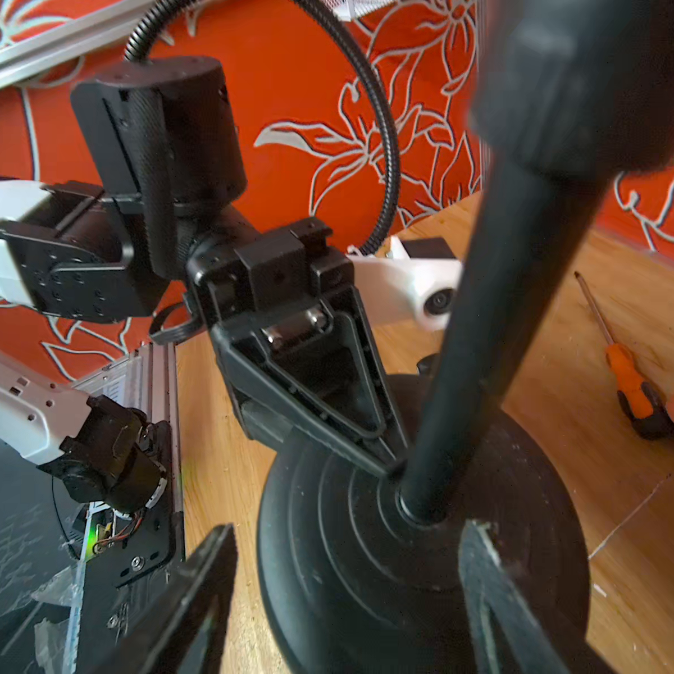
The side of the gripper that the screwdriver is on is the right.
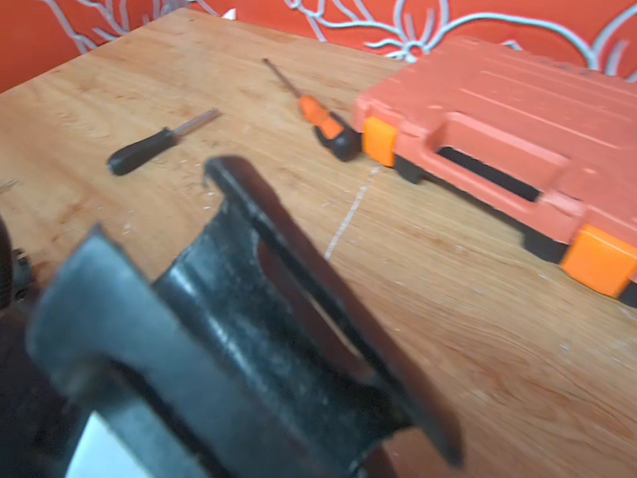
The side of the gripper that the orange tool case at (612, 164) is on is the right.
